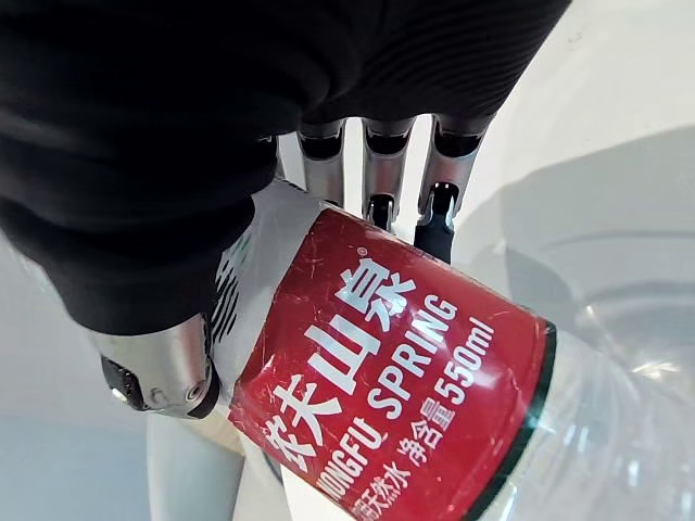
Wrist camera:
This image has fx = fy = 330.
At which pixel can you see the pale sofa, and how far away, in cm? I can't find the pale sofa in this picture.
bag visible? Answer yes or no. no
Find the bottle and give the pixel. (x=413, y=358)
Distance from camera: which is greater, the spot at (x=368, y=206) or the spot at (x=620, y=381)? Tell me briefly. My answer is the spot at (x=368, y=206).
